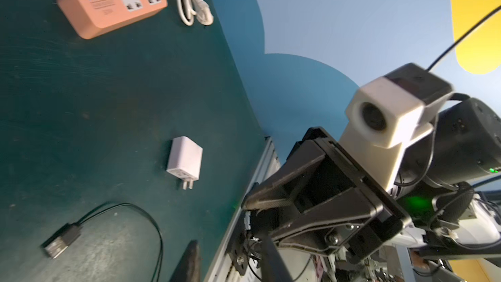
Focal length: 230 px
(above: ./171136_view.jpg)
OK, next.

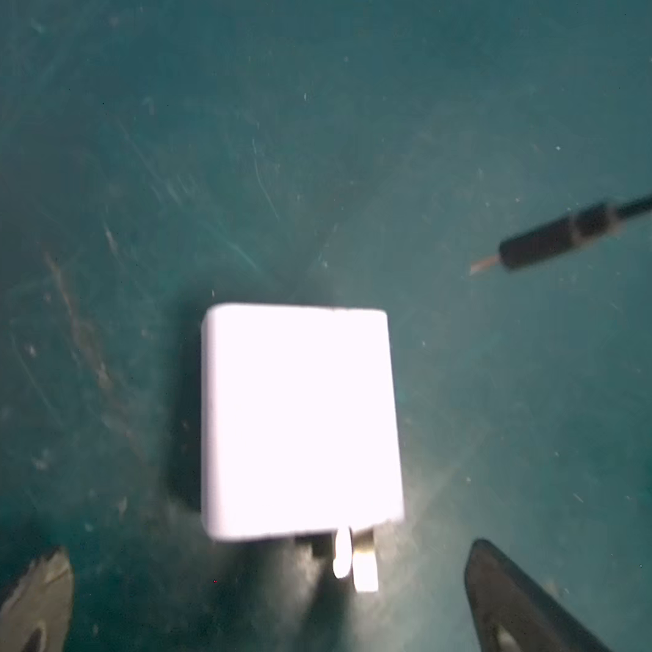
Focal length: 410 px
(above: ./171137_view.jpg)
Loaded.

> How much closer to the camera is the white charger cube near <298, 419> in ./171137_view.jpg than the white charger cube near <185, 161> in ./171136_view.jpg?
238 millimeters.
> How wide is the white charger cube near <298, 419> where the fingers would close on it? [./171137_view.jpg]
About 48 millimeters.
